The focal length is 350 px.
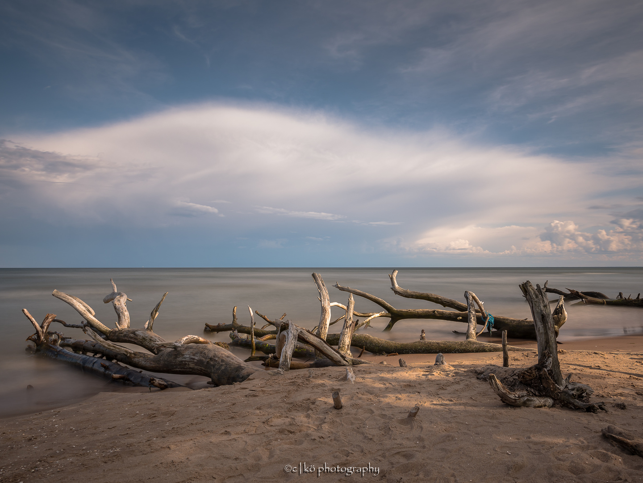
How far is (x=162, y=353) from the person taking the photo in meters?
7.95

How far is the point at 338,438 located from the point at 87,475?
2585mm

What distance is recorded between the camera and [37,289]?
4067 centimetres

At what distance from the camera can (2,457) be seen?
4.18 m

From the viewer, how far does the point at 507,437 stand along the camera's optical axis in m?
3.86

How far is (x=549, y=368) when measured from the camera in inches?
194

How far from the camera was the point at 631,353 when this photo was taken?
8.45m

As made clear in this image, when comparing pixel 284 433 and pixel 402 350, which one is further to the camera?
pixel 402 350

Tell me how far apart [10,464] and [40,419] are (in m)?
1.93

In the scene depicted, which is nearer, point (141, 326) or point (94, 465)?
point (94, 465)

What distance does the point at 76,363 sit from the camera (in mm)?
9339

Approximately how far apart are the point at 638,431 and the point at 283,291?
32.5 metres

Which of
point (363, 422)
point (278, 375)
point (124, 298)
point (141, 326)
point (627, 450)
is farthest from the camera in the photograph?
point (141, 326)

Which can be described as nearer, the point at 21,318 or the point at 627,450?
the point at 627,450

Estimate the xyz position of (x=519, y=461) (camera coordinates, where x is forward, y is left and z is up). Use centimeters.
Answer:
(338, -196, -217)

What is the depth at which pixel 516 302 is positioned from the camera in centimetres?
2414

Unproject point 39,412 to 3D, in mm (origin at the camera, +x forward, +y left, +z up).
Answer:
(6731, 5280, -3214)

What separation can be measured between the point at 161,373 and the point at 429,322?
11877mm

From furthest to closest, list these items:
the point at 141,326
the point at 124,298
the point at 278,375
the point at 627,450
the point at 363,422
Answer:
the point at 141,326, the point at 124,298, the point at 278,375, the point at 363,422, the point at 627,450

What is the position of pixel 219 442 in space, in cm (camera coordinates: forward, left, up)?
(403, 117, -230)

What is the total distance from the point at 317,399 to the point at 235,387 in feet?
5.78

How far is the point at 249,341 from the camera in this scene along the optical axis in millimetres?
11497

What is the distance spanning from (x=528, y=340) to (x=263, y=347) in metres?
9.23
